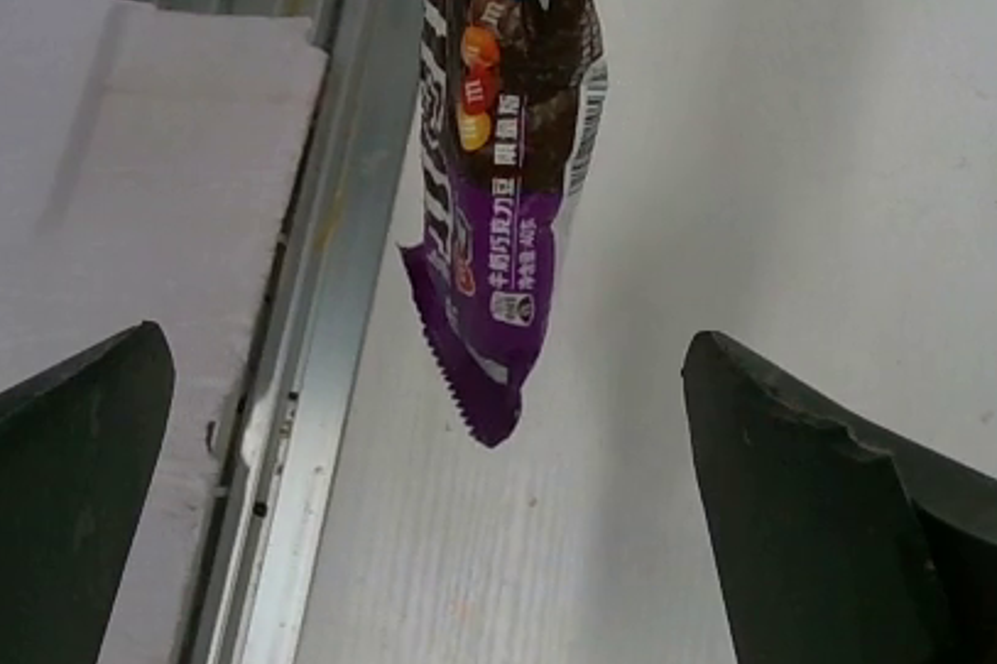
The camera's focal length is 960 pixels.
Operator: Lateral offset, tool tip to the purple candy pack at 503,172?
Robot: 0.5 inches to the right
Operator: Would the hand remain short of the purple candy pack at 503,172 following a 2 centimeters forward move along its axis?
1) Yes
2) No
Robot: 1
